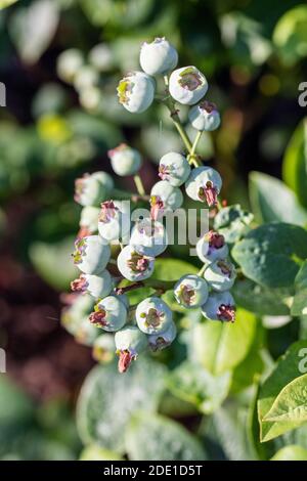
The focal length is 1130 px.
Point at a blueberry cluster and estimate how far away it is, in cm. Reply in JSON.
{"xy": [149, 228], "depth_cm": 31.3}
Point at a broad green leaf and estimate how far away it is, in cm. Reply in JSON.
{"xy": [117, 401], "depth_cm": 43.2}
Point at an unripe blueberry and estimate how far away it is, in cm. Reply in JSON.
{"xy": [129, 346], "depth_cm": 31.5}
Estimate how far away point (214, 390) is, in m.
0.396
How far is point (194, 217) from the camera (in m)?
0.359
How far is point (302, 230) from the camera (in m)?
0.352
